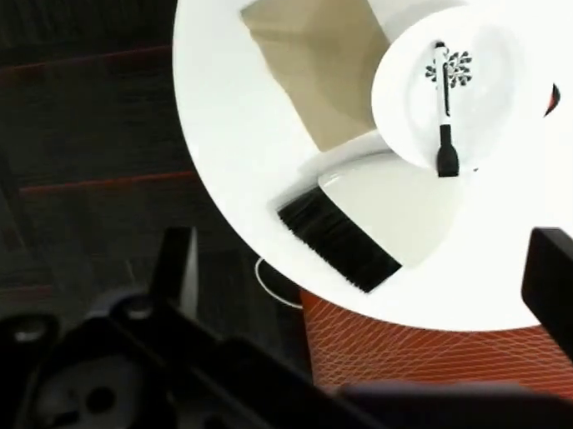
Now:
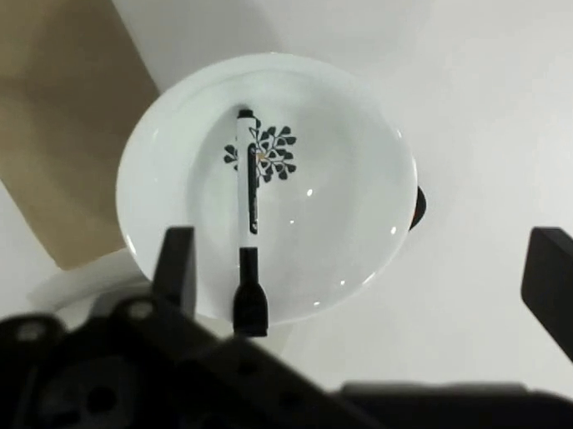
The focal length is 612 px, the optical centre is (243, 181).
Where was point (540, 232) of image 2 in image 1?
on the gripper
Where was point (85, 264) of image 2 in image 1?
[335, 147]
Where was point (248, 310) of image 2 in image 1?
[446, 160]
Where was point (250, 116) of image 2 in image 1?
[443, 46]
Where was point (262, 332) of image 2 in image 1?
[455, 173]
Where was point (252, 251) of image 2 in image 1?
[447, 126]
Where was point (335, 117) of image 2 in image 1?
[498, 41]
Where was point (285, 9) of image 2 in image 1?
out of view
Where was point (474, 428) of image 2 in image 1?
on the gripper
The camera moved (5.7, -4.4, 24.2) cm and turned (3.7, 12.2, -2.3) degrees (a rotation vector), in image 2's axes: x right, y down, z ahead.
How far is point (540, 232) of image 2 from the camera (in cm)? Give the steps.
Match in image 1: it moves with the camera, so can't triangulate
Depth ≈ 15.2 cm
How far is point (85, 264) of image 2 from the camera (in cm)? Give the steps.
Match in image 1: (335, 147)
Lens distortion: small
Corrected for the turn = (335, 147) rotated by (-3.7, -12.2, 2.3) degrees = (204, 188)
Parallax in x = 204 - 85 = 119 px
Pixels from centre = 204 - 243 = -39 px
Depth = (focal length · move right - pixels from centre · move ahead) / parallax = (612 · 5.7 - (-39) · 24.2) / 119 = (3488.4 - (-943.8)) / 119 = 4432.2 / 119 = 37.2 cm
